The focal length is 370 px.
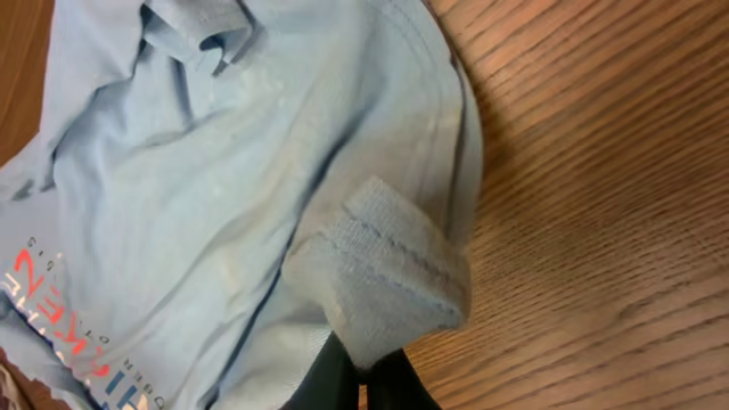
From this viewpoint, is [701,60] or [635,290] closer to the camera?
[701,60]

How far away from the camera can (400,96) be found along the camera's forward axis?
0.19 meters

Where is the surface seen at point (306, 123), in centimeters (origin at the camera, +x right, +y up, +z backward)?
(-3.1, 4.6, -21.0)

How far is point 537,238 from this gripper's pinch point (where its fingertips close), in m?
0.13

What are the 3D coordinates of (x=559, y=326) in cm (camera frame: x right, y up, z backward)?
(10.3, -6.4, -19.0)

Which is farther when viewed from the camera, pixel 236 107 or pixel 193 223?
pixel 193 223

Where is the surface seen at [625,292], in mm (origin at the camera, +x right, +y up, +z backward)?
(125, -42, -173)

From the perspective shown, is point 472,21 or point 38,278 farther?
point 38,278

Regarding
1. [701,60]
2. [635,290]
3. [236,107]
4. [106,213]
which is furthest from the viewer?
[106,213]

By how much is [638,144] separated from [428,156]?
89 millimetres

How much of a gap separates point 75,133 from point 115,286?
14.0cm

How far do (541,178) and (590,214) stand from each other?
0.090 feet

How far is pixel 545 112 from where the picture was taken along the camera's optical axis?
168 millimetres

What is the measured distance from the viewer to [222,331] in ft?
0.96

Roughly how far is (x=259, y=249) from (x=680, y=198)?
0.750 ft

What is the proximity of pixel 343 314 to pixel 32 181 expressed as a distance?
0.41m

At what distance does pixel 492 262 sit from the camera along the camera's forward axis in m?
0.20

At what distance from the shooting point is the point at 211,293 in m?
0.28

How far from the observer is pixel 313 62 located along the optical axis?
200mm

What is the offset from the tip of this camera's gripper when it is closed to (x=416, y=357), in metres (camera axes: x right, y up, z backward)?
(0.035, -0.061, -0.136)

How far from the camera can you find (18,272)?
1.372 feet

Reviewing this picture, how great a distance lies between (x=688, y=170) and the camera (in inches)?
5.99

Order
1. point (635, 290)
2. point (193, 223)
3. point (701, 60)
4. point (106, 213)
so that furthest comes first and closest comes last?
point (106, 213)
point (193, 223)
point (635, 290)
point (701, 60)

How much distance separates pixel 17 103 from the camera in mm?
336

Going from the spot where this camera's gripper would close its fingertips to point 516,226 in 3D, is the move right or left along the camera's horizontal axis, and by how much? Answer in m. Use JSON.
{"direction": "right", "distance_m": 0.079}

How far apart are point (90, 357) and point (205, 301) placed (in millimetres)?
222

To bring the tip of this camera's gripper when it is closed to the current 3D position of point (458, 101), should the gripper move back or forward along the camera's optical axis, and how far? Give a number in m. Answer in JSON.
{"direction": "forward", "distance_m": 0.079}
